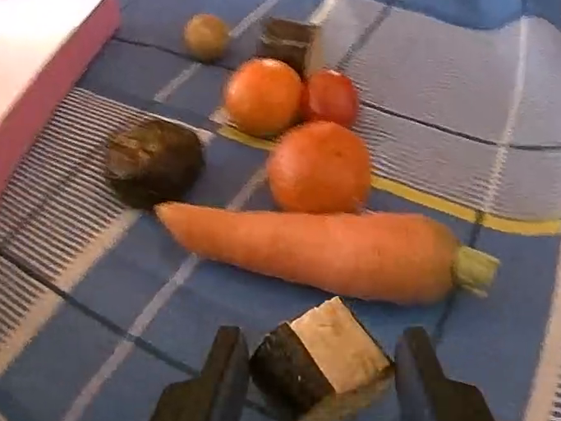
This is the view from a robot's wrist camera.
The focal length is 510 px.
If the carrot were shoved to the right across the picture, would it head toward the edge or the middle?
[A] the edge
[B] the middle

A

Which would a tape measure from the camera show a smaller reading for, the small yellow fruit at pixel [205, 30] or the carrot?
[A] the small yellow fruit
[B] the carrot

B

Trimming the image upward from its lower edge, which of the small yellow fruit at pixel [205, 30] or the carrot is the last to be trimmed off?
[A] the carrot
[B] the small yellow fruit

B

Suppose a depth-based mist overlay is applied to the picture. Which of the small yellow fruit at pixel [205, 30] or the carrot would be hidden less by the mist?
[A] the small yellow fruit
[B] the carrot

B

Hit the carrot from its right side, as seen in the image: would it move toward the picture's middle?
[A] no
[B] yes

B

